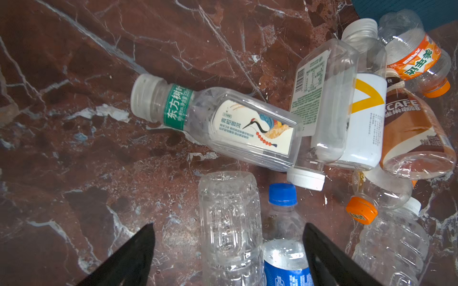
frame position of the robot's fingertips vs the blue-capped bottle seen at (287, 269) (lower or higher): higher
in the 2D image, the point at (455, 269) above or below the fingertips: below
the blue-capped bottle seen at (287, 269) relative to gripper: right 2.3 inches; down 3.5 inches; forward 1.1 inches
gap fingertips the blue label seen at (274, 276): 4.6 inches
